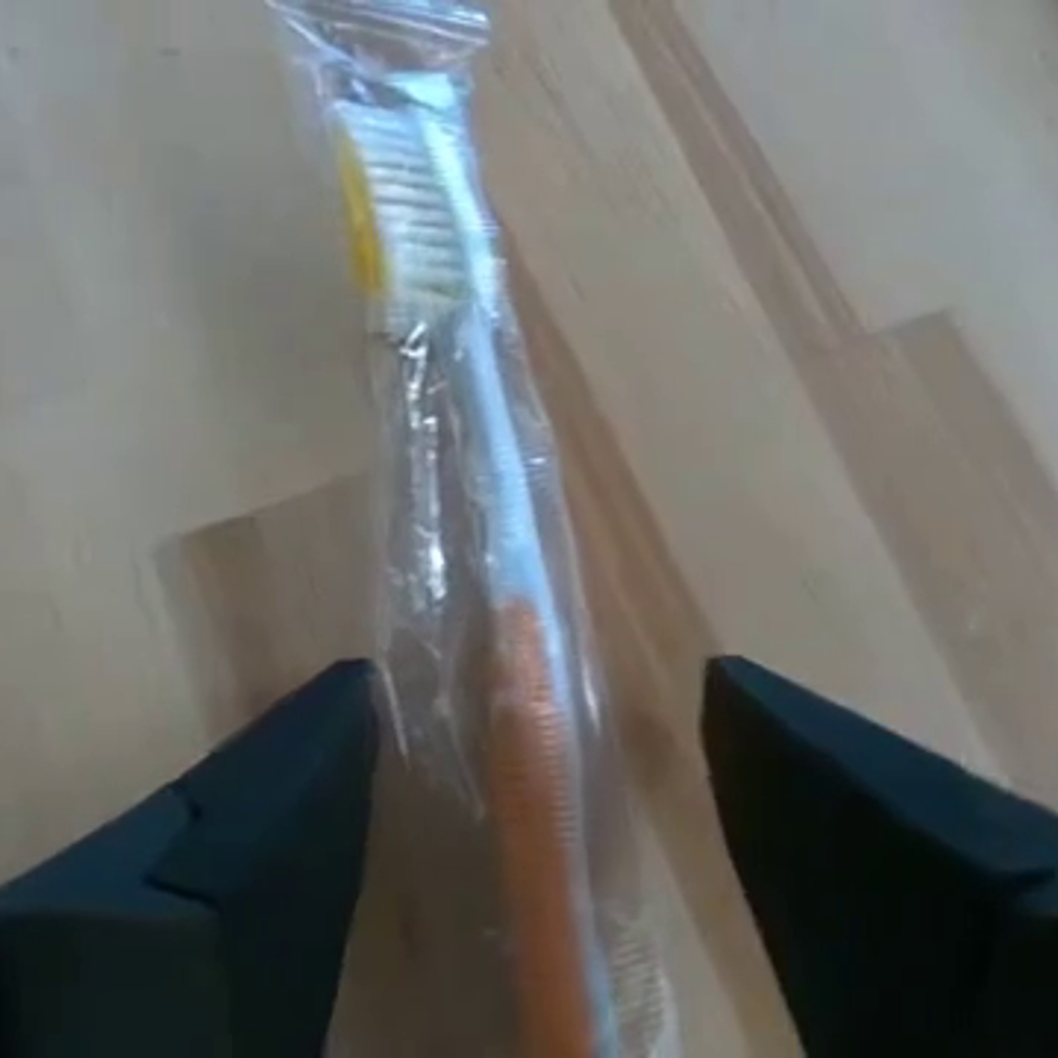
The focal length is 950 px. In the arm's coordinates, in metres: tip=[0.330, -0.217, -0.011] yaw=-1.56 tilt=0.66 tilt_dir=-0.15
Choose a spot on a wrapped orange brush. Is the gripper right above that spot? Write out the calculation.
Wrapped orange brush: at (489, 648)
Where the gripper would land: (555, 686)
Gap right in the picture ≈ -0.009 m
Gap up in the picture ≈ 0.003 m
Picture right, in the arm's axes = (cos(yaw), sin(yaw)) = (cos(-1.56), sin(-1.56)) = (0.011, -1.000)
Picture up, in the arm's axes = (-sin(yaw), cos(yaw)) = (1.000, 0.011)
Move = gap right * picture right + gap up * picture up = -0.009 * (0.011, -1.000) + 0.003 * (1.000, 0.011) = (0.003, 0.009) m
Target = tip + move = (0.330, -0.217) + (0.003, 0.009) = (0.333, -0.208) m
Length of the move = sqrt(0.003^2 + 0.009^2) = 0.009 m
Lined up (within 0.02 m)? 0.009 < 0.02, so yes
